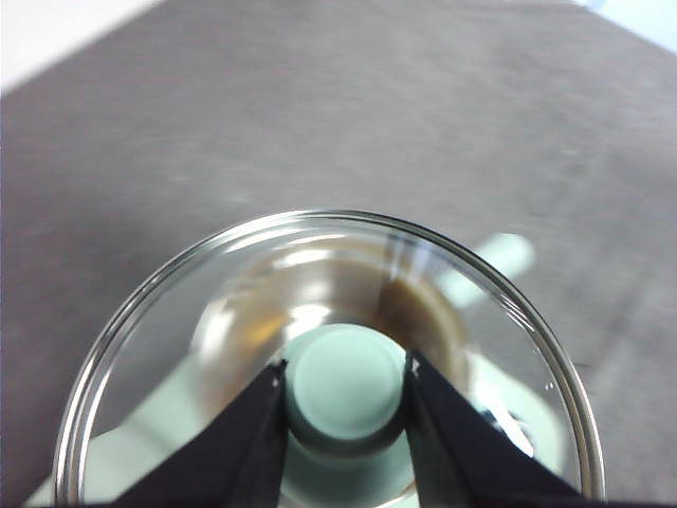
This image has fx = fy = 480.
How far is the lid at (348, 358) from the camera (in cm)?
15.1
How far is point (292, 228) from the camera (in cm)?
17.7
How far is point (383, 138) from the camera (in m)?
0.539
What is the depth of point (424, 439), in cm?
9.7
